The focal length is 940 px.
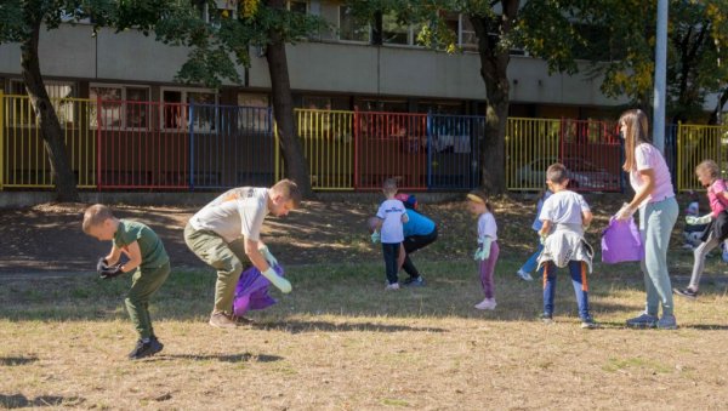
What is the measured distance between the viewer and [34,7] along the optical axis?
15.9m

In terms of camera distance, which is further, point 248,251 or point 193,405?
point 248,251

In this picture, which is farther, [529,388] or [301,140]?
[301,140]

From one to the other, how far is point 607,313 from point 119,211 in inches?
425

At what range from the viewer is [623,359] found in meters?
7.30

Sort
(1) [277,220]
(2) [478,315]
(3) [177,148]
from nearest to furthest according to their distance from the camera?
(2) [478,315] < (1) [277,220] < (3) [177,148]

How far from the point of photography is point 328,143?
2245 cm

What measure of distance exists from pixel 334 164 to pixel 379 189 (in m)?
1.34

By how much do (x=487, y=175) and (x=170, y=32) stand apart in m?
9.20

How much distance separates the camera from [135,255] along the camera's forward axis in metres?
7.07

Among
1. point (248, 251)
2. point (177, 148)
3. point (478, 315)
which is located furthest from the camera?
point (177, 148)

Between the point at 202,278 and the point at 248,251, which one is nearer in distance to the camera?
the point at 248,251

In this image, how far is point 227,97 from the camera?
28.7 meters

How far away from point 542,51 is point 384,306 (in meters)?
14.5

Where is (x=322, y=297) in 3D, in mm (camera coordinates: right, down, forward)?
(-490, 1080, 11047)

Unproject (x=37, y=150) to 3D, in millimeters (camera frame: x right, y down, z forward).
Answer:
(-7072, -1181, 20391)

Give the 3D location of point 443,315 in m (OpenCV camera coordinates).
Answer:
(0.80, 1.11, 9.48)

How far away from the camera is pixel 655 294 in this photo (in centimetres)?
894

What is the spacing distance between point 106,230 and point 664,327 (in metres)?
5.13

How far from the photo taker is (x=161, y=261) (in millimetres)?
7344

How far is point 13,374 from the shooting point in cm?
655

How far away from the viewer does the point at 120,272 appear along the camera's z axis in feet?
23.1

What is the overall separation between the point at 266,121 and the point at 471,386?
16.6 m
